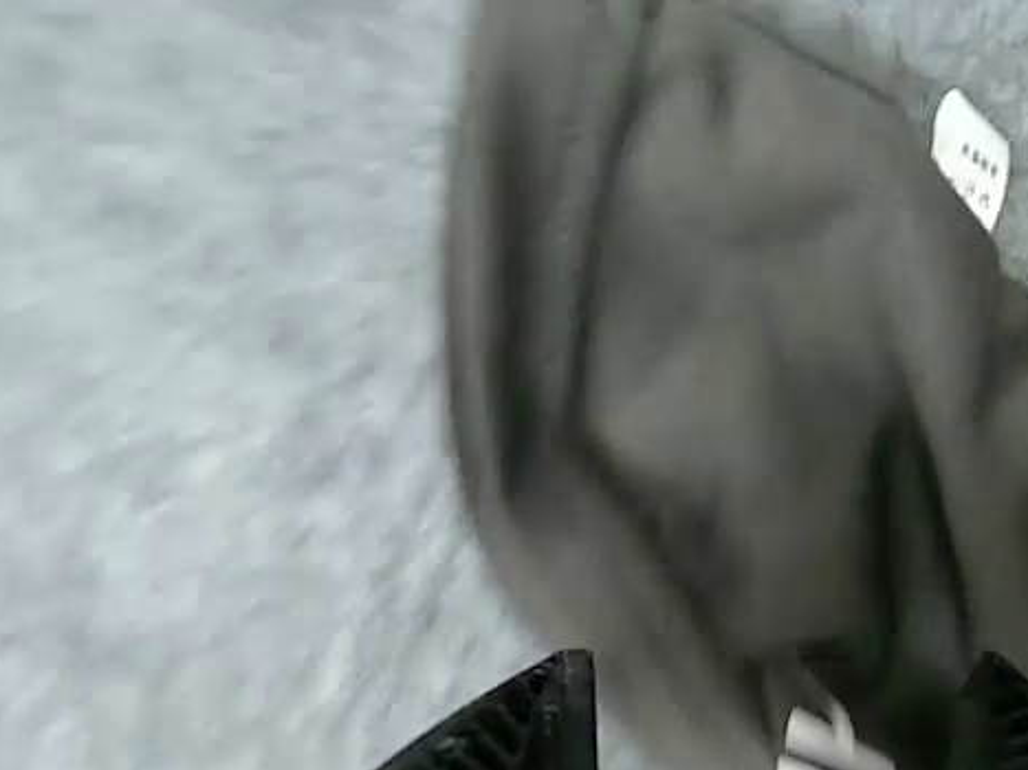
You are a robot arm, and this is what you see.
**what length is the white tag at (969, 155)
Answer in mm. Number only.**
15

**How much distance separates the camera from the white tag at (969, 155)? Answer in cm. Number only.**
13

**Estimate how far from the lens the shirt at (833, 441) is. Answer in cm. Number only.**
14

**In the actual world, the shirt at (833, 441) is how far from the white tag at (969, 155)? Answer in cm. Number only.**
4

